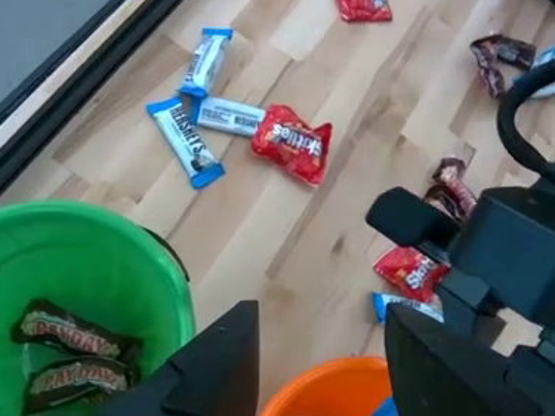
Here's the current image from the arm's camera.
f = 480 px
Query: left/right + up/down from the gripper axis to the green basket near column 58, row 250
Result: left 7 inches, down 3 inches
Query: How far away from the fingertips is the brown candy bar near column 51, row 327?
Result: roughly 13 inches
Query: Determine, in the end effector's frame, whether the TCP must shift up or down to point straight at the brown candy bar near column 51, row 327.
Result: down
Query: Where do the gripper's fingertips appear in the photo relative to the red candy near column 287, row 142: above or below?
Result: below
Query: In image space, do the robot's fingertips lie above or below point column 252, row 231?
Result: below
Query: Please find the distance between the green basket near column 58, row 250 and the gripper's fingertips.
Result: roughly 11 inches
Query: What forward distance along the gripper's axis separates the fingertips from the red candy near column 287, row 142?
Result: roughly 15 inches
